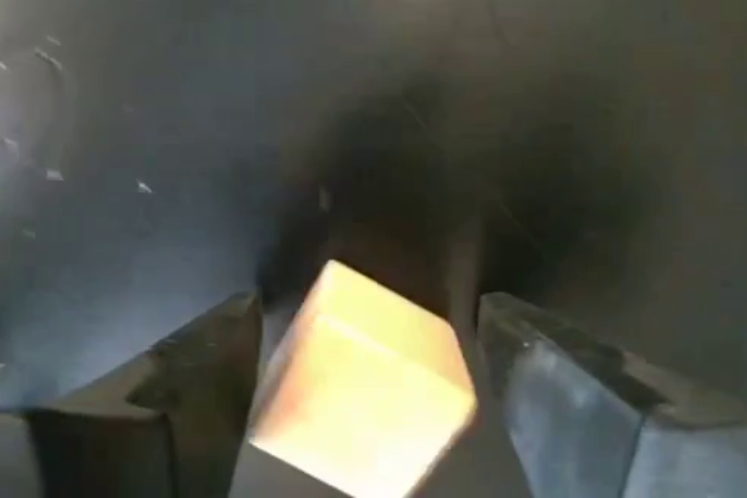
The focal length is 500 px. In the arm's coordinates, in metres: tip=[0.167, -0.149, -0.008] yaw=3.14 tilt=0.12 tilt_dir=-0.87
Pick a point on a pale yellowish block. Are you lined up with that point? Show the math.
Pale yellowish block: at (359, 397)
Going straight down, the gripper lands at: (377, 313)
Error right in the picture: about -0.003 m
Error up in the picture: about -0.001 m
Picture right, in the arm's axes = (cos(yaw), sin(yaw)) = (cos(3.14), sin(3.14)) = (-1.000, 0.002)
Picture up, in the arm's axes = (-sin(yaw), cos(yaw)) = (-0.002, -1.000)
Move = error right * picture right + error up * picture up = -0.003 * (-1.000, 0.002) + (-0.001) * (-0.002, -1.000) = (0.003, 0.001) m
New position = tip + move = (0.167, -0.149) + (0.003, 0.001) = (0.170, -0.148) m
Distance to move = sqrt(0.003^2 + 0.001^2) = 0.003 m
Lined up (within 0.02 m)? 0.003 < 0.02, so yes
